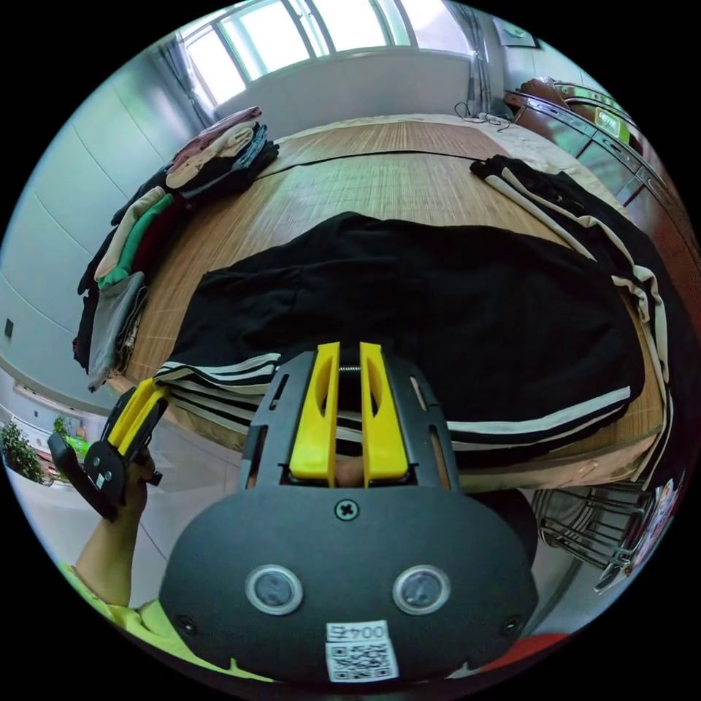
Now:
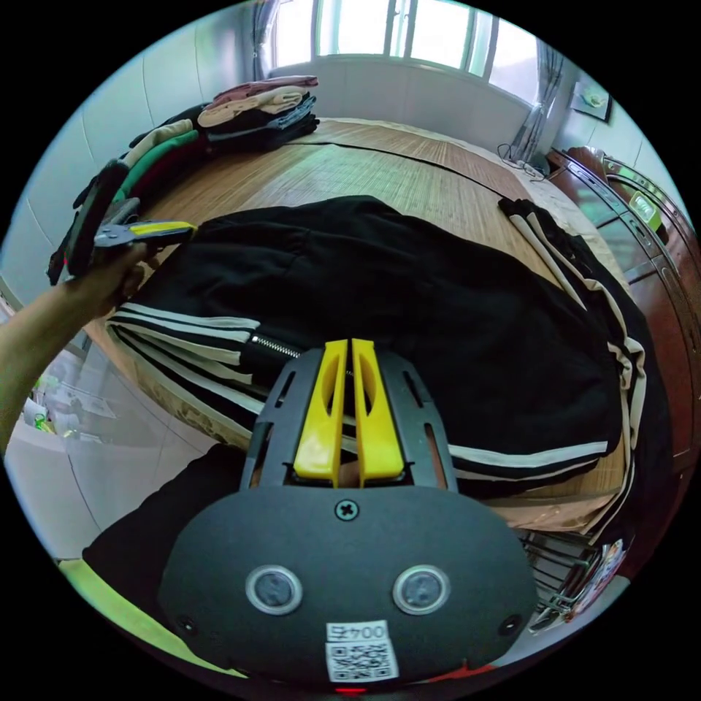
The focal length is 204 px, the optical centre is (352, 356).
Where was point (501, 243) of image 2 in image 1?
[482, 212]
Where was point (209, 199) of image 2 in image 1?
[207, 255]
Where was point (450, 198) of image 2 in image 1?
[421, 182]
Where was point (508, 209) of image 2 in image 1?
[481, 171]
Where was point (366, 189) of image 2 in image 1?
[341, 203]
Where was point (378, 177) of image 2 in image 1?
[349, 187]
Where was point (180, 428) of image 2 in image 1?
[238, 459]
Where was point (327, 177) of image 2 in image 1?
[303, 203]
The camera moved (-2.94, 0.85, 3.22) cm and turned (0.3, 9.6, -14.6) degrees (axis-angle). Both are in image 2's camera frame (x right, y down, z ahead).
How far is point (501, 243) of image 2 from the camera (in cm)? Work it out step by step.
Same point in image 1: (482, 212)
Lens distortion: too large to triangulate
Depth ~ 29.0 cm
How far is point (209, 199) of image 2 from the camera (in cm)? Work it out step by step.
Same point in image 1: (207, 255)
Lens distortion: too large to triangulate
Depth ~ 30.9 cm
